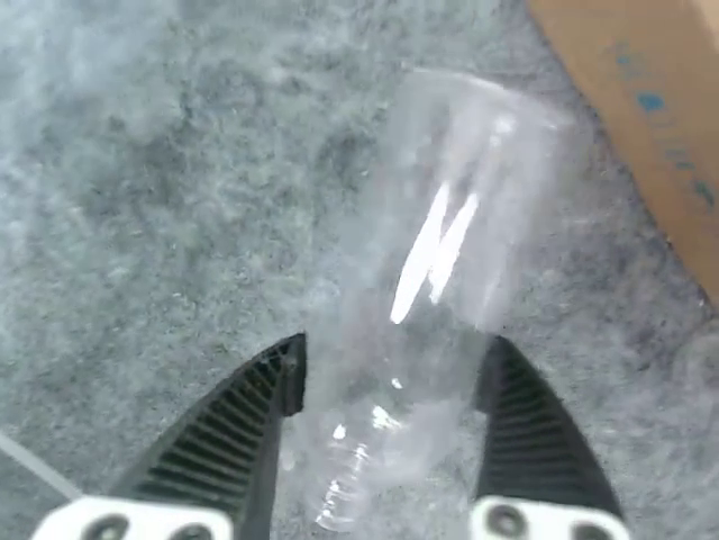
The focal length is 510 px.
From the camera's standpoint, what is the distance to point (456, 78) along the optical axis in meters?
0.133

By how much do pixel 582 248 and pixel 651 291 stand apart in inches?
0.93

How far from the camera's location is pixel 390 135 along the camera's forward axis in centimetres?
13.6

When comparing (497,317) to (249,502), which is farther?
(497,317)

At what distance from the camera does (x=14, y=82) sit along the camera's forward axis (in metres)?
0.134

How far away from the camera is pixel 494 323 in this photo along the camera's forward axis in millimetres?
145

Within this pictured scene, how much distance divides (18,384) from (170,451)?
0.091 metres

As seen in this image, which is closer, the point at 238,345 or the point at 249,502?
the point at 249,502

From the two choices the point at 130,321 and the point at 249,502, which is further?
the point at 130,321

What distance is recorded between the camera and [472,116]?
134mm

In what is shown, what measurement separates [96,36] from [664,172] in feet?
0.476

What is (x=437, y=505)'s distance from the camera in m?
0.157

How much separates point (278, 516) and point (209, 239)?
0.088 m

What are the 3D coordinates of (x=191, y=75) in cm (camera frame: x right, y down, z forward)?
(-4.7, -5.2, 13.4)

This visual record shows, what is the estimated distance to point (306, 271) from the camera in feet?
0.471

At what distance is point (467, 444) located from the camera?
153mm

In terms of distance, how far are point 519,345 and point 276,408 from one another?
0.244 feet

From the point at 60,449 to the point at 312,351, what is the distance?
8.3cm

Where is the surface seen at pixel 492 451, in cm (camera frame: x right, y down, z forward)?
(2.3, 3.4, 9.5)

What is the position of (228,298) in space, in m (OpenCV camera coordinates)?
(-0.040, 0.008, 0.145)

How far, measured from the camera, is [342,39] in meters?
0.134
